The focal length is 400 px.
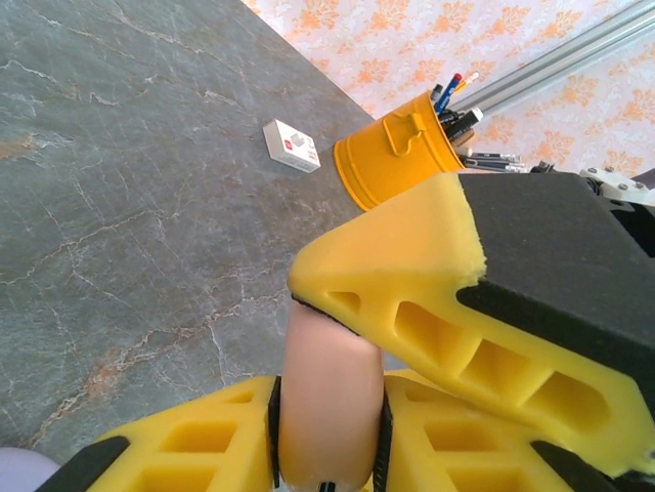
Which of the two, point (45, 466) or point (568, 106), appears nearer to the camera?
point (45, 466)

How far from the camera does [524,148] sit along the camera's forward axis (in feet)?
2.176

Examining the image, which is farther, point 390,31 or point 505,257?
point 390,31

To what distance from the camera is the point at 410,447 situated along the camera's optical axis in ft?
0.199

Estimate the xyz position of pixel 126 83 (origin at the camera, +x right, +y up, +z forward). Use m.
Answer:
(-0.112, 0.093, 0.228)

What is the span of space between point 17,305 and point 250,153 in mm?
195

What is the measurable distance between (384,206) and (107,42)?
0.226 metres

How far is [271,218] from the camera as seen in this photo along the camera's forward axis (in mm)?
298

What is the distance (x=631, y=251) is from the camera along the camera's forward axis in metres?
0.068

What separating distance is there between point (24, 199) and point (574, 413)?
0.192 meters

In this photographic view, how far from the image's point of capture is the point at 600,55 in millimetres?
616

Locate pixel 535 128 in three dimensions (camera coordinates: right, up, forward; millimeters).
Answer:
(351, 194, 657)

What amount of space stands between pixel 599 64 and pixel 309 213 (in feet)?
1.893

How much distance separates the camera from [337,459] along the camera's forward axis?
0.073 metres

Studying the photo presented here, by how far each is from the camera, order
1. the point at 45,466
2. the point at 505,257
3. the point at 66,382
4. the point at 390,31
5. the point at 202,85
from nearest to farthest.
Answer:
the point at 505,257, the point at 45,466, the point at 66,382, the point at 202,85, the point at 390,31

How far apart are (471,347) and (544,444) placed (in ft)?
0.058

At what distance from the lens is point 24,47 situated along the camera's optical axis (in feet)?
0.603

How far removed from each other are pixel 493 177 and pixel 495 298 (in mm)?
37

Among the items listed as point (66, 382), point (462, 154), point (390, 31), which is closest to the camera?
point (66, 382)

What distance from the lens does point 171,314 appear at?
196 mm

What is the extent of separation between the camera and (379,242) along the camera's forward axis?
73 mm

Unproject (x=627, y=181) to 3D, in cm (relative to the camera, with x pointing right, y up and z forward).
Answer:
(11.5, 2.5, 15.1)

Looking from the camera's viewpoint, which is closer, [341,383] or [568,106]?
[341,383]
